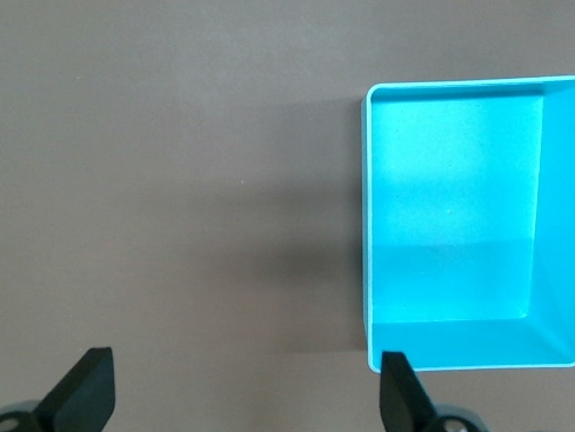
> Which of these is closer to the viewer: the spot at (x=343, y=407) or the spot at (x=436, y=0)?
The spot at (x=436, y=0) is in front.
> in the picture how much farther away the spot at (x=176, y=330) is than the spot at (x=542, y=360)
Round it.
Something like 10 cm.
